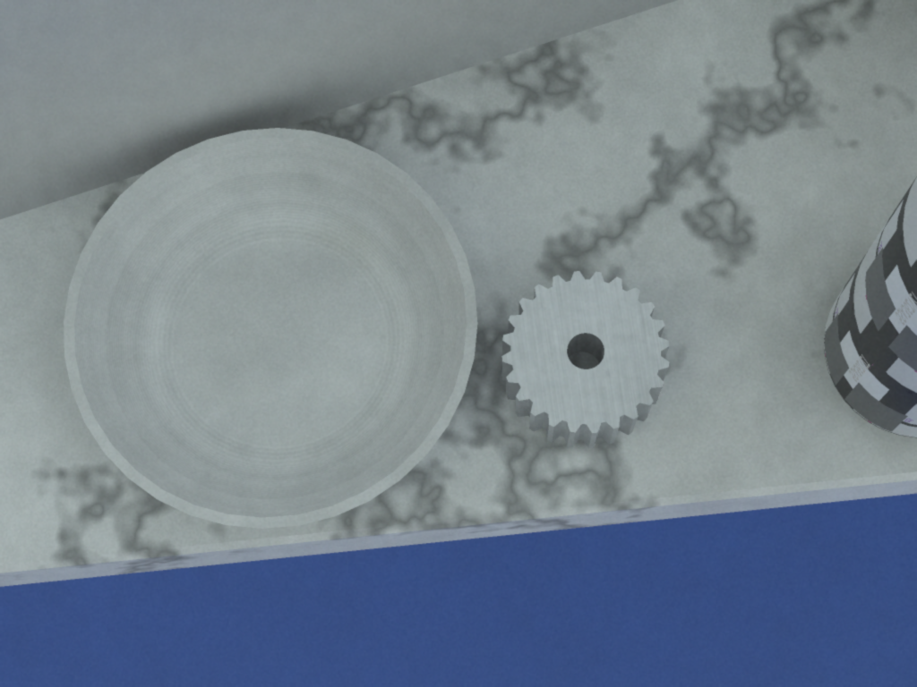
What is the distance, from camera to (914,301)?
421 mm

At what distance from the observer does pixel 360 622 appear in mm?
1371

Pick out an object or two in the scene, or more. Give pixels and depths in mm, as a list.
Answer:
- gear [596, 333]: 503 mm

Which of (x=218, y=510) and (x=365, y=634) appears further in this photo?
(x=365, y=634)

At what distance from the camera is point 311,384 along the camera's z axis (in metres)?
0.52

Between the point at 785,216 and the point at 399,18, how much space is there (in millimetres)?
129

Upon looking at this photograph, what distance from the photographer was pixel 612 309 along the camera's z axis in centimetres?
50.5

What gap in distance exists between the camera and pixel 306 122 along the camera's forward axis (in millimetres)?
544

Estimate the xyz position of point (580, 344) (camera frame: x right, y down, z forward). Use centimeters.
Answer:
(3.5, 0.0, 51.6)

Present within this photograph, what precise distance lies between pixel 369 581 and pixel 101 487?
87.3cm

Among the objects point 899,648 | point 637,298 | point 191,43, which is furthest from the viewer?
point 899,648

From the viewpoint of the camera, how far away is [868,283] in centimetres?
45.6

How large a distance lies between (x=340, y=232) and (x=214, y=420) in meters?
0.07

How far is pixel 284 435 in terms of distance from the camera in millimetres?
516

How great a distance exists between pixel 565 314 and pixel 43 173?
0.509ft

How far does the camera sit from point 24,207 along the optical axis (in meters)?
0.54

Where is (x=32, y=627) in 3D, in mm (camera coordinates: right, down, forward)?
(-325, 217, 1376)
